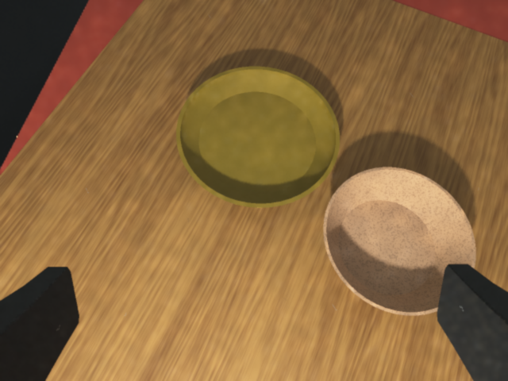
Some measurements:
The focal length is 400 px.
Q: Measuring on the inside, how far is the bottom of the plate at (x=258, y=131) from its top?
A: 1.4 centimeters
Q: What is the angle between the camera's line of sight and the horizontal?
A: 66 degrees
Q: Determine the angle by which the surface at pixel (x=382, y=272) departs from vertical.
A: 90 degrees
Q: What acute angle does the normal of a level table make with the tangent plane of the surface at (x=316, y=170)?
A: 52 degrees
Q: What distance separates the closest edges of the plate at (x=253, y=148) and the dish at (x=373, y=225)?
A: 1.6 centimeters
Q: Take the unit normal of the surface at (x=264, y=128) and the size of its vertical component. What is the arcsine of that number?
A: 90 degrees
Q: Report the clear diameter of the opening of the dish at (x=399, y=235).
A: 10.6 centimeters
